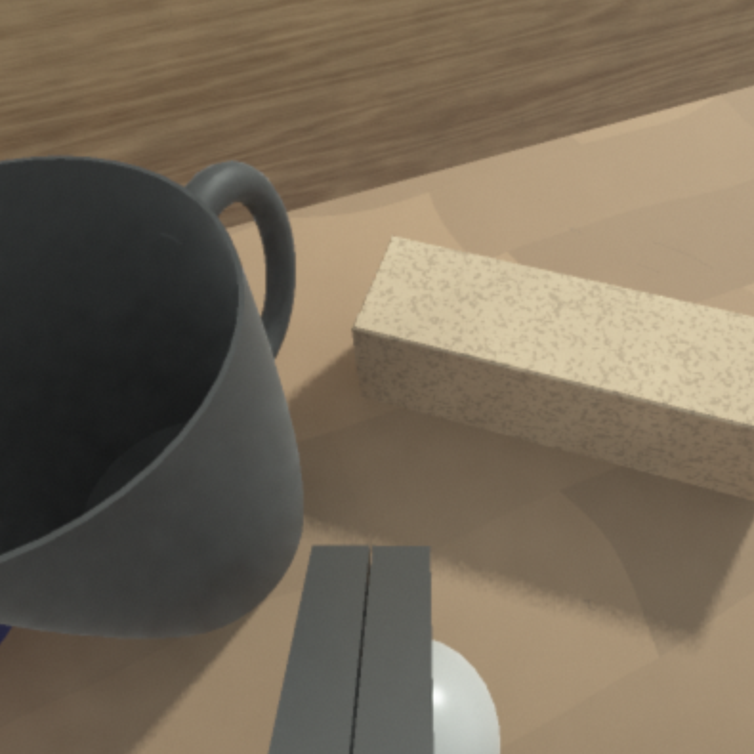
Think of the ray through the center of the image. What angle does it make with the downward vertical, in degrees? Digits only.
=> 32
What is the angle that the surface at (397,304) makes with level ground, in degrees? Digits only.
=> 0
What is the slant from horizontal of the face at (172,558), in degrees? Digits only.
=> 89
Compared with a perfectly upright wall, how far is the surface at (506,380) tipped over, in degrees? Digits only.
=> 0
